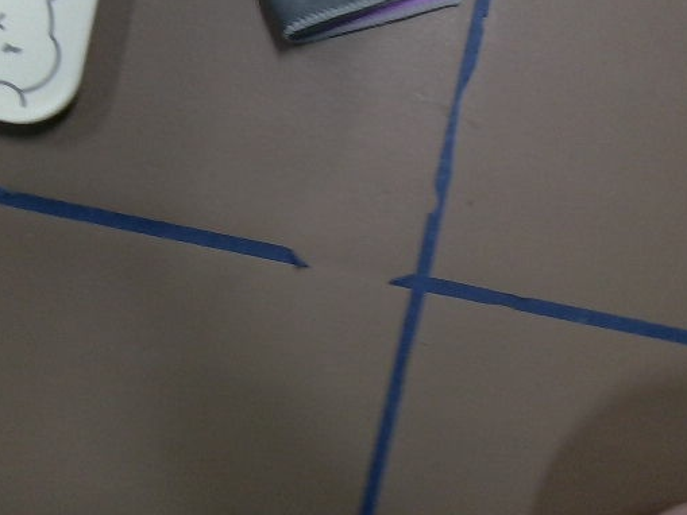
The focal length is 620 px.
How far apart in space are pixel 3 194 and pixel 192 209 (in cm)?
11.3

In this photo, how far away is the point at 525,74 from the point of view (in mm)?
409

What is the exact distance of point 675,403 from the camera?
0.432 metres

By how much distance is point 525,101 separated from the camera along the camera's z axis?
16.15 inches

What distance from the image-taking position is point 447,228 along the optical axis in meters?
0.408

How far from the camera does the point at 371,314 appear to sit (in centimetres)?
40.5

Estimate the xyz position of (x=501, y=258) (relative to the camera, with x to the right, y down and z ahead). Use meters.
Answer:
(0.104, 0.000, 0.413)

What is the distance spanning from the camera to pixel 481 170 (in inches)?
16.10

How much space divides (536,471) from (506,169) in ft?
0.663

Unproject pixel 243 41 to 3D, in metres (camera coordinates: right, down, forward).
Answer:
(-0.063, -0.137, 0.388)

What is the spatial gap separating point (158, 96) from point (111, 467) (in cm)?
23.2

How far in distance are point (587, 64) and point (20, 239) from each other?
38.1 centimetres

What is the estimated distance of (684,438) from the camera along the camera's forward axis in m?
0.433

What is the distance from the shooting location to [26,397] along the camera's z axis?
38.4cm

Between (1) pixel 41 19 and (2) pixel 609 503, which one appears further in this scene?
(2) pixel 609 503

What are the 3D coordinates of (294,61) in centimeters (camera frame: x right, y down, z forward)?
(-3.1, -12.5, 39.2)

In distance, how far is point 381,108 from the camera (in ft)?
1.311

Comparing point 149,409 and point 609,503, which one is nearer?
point 149,409

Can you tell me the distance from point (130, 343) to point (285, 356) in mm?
97

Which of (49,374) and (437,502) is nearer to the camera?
(49,374)

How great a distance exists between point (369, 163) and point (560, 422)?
21.5cm
